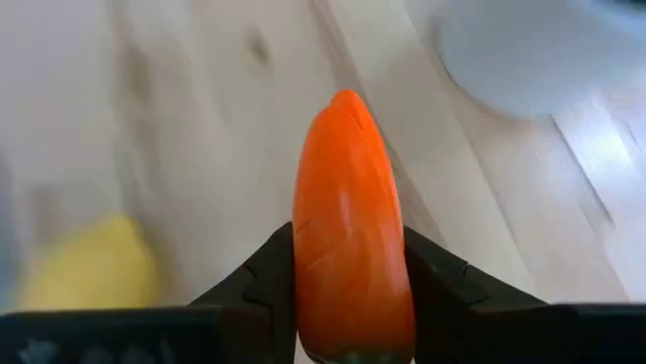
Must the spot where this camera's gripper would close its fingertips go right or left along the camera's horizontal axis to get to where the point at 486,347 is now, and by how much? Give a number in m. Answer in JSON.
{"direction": "right", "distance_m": 0.017}

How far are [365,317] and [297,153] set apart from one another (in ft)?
0.363

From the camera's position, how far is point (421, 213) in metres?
0.165

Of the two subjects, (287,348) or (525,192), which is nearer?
(287,348)

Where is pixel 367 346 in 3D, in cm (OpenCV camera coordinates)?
(1.0, 3.5, 6.9)

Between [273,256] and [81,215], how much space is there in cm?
12.4

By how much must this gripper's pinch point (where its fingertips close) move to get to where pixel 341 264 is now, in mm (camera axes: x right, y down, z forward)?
(-6, -1, -38)

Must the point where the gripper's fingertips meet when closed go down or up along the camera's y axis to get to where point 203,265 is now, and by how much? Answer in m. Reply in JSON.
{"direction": "down", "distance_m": 0.020}

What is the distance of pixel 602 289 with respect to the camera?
161 millimetres

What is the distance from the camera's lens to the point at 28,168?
0.157 meters

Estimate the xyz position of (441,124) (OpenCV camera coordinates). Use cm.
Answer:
(6.5, -3.0, 17.8)

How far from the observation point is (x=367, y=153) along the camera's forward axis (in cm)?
8.2

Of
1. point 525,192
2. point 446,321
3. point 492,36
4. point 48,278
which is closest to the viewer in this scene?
point 446,321

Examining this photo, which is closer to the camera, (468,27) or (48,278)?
(48,278)

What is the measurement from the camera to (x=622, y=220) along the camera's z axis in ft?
0.560

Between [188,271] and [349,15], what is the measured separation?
16.3 centimetres

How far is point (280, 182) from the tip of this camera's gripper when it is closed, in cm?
6.6

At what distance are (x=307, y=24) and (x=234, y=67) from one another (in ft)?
0.160

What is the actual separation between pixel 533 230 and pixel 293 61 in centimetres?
15.4

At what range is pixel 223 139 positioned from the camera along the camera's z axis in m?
0.167

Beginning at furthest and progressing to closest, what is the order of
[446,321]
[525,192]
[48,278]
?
[525,192], [48,278], [446,321]

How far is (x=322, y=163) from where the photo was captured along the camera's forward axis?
0.266 ft

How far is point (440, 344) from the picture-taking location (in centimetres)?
7.0

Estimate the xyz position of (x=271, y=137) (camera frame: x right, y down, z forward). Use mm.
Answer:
(-26, -23, 169)

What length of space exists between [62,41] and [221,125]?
0.099 metres

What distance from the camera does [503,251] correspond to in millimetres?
163

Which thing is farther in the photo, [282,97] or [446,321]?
[282,97]
